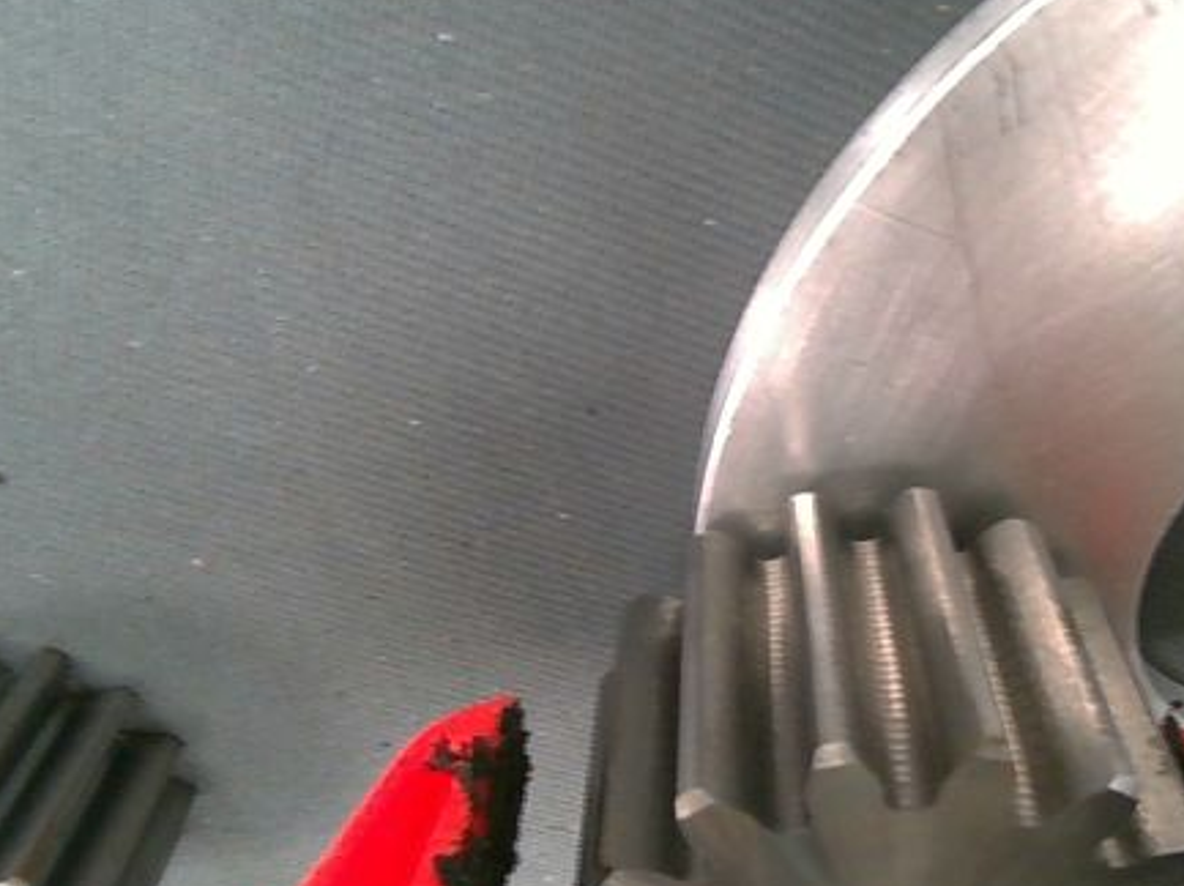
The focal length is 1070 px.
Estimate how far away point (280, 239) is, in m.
0.090
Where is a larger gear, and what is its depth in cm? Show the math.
Pixel: (892, 835)
Endpoints: (586, 816), (1181, 787)
Apparent size = √((1181 − 586)² + (816 − 787)²) = 596 px
Actual size ≈ 4.4 cm
Depth = focal length × actual size / apparent size = 1070 × 4.4 / 596 = 7.9 cm
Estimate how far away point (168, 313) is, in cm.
9.3
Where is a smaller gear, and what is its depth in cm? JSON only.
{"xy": [12, 821], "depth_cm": 10.6}
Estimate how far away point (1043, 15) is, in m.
0.077
